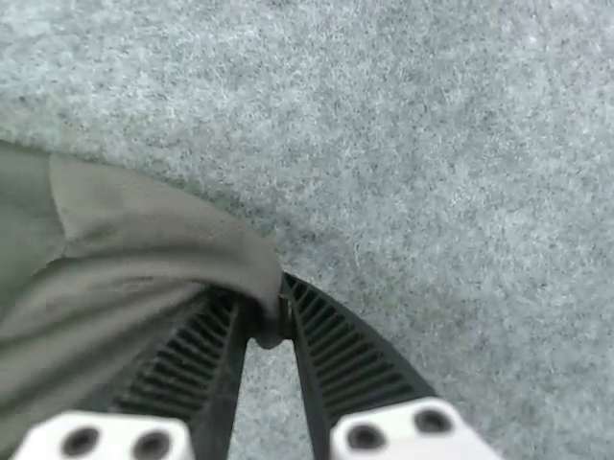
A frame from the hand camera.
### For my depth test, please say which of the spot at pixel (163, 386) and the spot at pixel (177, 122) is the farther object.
Probably the spot at pixel (177, 122).

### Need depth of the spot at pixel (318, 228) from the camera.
About 152 mm from the camera.

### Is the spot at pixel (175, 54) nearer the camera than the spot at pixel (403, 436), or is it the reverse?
the spot at pixel (403, 436)

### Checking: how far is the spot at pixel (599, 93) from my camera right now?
About 161 mm from the camera.

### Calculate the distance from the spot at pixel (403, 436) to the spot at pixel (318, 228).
About 87 mm apart.

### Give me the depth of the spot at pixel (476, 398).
156 mm, roughly.

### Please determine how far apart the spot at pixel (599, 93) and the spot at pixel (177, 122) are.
They're about 153 mm apart.

